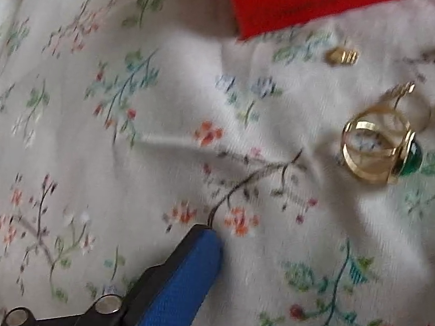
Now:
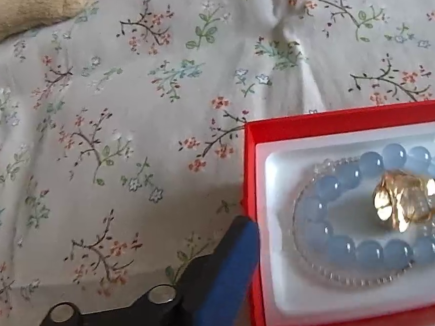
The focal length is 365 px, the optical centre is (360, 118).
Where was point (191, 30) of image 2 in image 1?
out of view
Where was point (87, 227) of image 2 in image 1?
[65, 18]
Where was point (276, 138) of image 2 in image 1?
out of view
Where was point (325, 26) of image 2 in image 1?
out of view
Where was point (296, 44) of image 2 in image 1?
out of view
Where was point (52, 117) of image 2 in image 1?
out of view
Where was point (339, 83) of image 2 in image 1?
out of view
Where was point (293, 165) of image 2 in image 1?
out of view
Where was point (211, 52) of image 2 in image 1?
out of view
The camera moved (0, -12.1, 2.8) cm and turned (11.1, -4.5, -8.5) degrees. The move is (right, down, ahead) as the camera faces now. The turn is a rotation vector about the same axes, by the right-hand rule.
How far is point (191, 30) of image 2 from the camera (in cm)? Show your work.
Match in image 1: out of view, so can't triangulate
Estimated depth ≈ 27.3 cm
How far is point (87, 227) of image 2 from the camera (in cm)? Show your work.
Match in image 1: (65, 18)
Lens distortion: too large to triangulate
Estimated depth ≈ 16.7 cm
